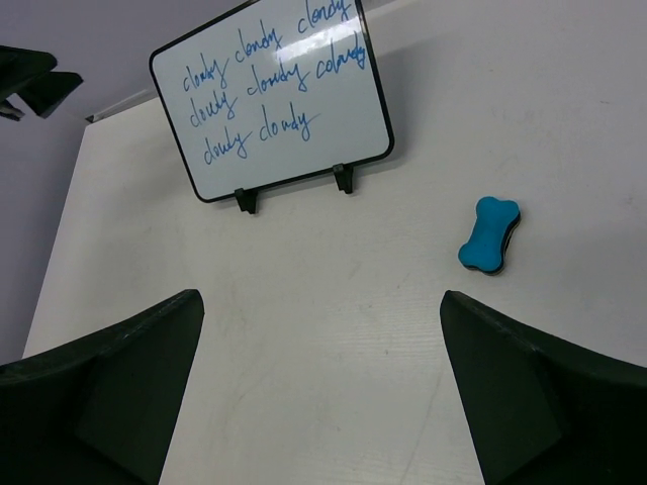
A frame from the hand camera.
From the lens, the blue bone-shaped eraser is about 36.5 centimeters away.
Horizontally, the whiteboard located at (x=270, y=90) is offset from the gripper to the left.
Relative to the gripper, the blue bone-shaped eraser is on the right.
